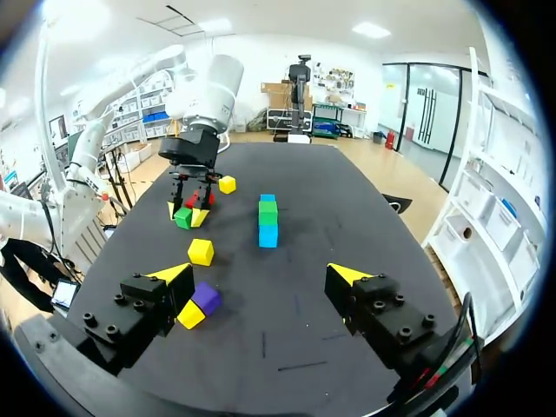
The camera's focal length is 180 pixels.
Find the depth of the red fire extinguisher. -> Roughly 3621 millimeters
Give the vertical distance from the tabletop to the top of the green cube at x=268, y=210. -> Roughly 59 millimeters
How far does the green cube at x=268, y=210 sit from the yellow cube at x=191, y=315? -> Roughly 194 millimeters
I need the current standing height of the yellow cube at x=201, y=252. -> Roughly 30 millimeters
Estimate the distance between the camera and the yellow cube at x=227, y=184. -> Roughly 433 millimeters
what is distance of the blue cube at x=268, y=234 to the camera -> Roughly 294 millimeters
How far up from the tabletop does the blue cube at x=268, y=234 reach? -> Roughly 32 millimeters
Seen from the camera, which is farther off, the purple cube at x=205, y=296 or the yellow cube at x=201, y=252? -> The yellow cube
